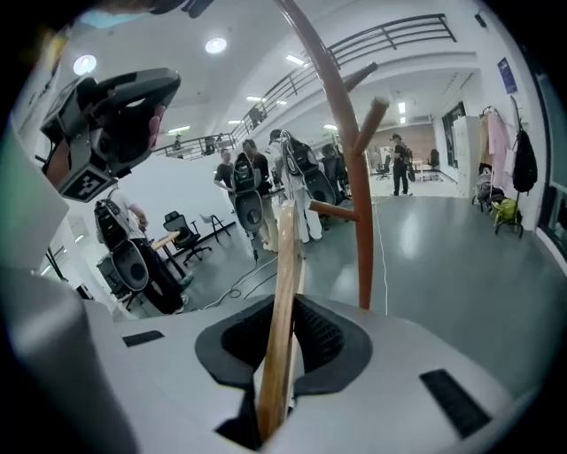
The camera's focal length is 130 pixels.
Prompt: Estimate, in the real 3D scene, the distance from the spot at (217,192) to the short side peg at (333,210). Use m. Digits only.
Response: 4.58

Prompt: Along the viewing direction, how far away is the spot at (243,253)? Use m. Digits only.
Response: 2.25

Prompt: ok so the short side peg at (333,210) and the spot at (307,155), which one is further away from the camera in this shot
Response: spot at (307,155)

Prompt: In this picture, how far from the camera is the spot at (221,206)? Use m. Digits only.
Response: 4.08

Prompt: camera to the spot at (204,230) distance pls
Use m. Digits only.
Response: 3.62

